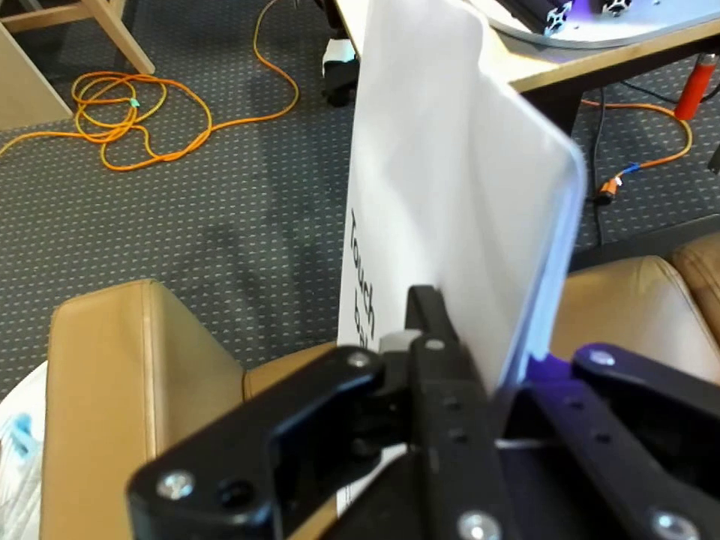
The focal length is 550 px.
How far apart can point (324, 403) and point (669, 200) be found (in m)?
1.339

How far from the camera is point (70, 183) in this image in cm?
154.9

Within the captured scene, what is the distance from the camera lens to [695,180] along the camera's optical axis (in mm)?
1253

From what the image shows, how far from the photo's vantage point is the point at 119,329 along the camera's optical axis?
481 millimetres

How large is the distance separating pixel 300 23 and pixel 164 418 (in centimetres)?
161.8

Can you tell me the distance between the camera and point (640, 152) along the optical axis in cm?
131.5

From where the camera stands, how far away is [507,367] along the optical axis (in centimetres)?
11.8

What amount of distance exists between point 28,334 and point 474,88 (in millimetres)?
1452

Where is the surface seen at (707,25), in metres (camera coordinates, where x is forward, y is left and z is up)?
(0.529, -0.328, 0.231)

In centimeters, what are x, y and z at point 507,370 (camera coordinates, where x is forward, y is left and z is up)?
(11.8, -3.1, -2.1)

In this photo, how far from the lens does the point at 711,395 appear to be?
11.0cm

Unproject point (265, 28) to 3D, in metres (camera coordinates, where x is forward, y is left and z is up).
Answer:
(1.776, 0.305, 0.783)

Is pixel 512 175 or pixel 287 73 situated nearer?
pixel 512 175

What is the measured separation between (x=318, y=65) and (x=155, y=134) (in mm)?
522

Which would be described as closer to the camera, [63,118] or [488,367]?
[488,367]

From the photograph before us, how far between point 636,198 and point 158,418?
1.178 metres

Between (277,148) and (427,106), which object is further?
(277,148)

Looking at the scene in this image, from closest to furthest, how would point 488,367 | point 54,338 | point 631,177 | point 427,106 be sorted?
point 488,367, point 427,106, point 54,338, point 631,177

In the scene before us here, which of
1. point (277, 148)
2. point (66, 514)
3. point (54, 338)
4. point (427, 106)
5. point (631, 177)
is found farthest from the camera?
point (277, 148)

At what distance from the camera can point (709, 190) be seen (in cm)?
123.5

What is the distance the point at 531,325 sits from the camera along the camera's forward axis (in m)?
0.109

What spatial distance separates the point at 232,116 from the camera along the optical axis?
158.8 cm

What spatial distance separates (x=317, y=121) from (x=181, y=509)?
1.518 metres
